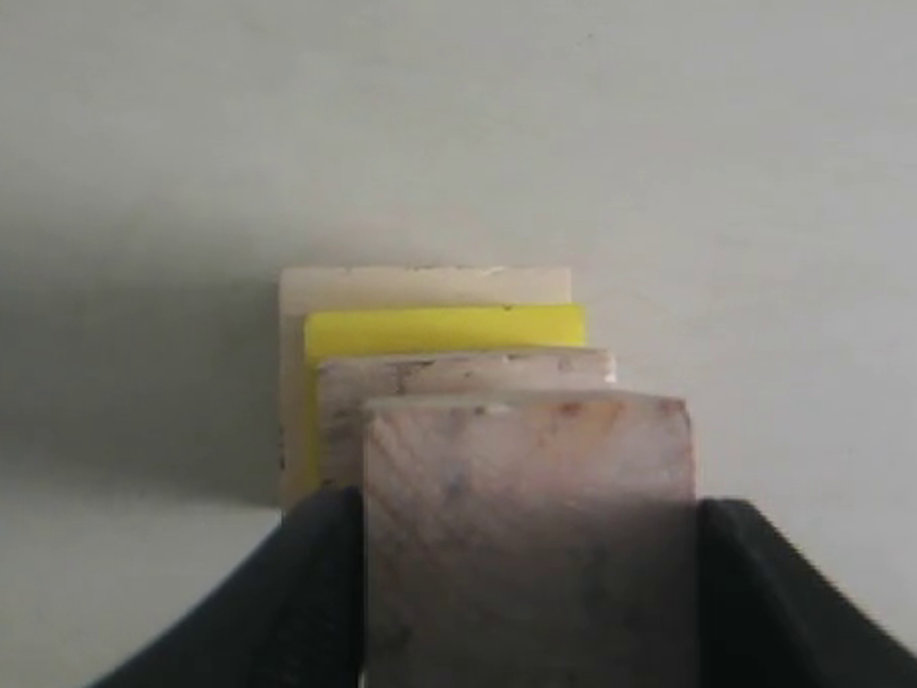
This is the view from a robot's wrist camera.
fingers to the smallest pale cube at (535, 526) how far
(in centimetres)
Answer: 1.3cm
